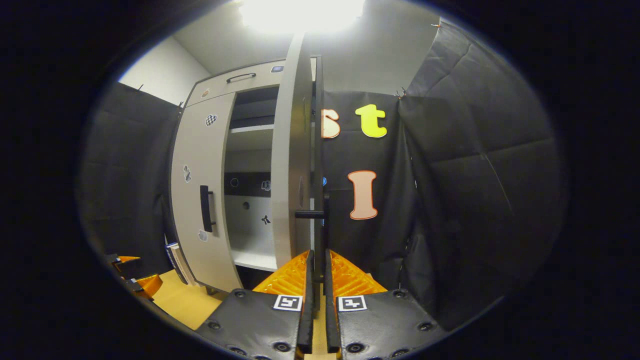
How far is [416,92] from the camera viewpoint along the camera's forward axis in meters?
0.63

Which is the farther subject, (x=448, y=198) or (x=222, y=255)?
(x=448, y=198)

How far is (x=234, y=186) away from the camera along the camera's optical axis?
2.347 ft

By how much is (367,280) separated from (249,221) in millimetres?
771

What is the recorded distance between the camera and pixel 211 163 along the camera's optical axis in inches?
15.08

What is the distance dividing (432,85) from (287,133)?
0.75 metres

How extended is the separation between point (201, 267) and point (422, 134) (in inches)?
47.63

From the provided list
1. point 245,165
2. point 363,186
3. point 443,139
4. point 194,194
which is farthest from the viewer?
point 363,186

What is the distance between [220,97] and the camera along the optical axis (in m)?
0.39

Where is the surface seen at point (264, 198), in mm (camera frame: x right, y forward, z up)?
(-270, 728, -78)

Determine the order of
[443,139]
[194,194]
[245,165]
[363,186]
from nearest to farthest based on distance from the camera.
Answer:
1. [194,194]
2. [443,139]
3. [245,165]
4. [363,186]

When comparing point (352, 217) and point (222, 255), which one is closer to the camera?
point (222, 255)

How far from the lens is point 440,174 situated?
1.814 feet

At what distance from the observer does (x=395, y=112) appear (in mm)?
943

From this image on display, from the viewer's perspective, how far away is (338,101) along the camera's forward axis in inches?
38.51

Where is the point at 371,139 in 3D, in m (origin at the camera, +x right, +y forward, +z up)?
(0.322, 0.950, 0.322)

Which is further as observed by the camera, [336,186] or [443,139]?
[336,186]

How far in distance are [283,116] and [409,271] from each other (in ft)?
3.67

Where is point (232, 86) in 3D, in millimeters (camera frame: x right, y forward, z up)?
(-308, 394, 384)

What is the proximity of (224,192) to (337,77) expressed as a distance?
3.998 feet

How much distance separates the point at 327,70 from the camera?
1.00 m

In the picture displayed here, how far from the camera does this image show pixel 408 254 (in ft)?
2.75

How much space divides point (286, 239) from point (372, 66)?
1548mm
